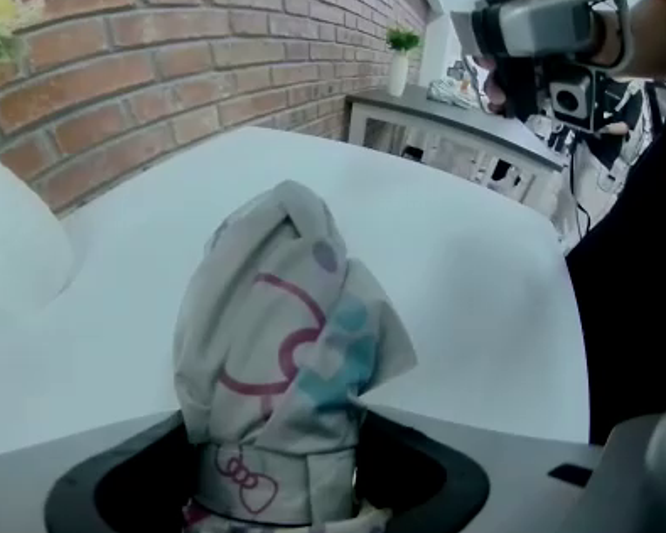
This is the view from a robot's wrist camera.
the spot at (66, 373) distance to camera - 10.3 cm
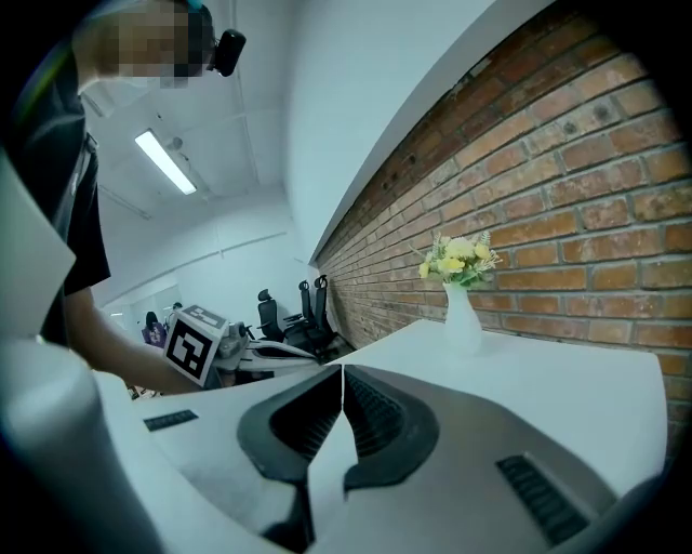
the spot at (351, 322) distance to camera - 175.1 cm
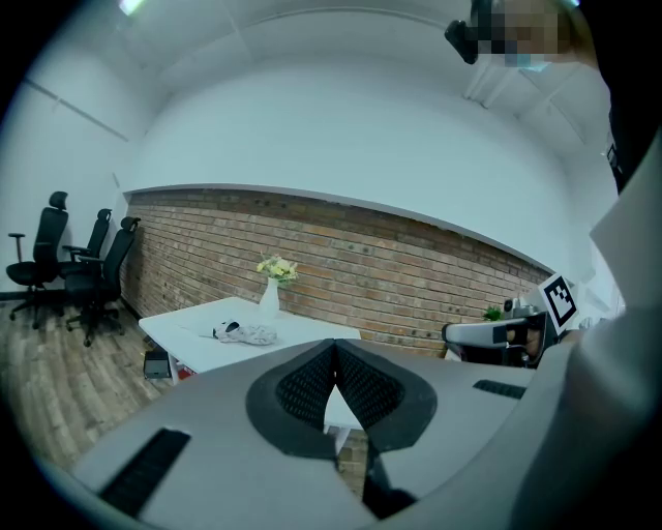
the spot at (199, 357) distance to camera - 31.0 cm
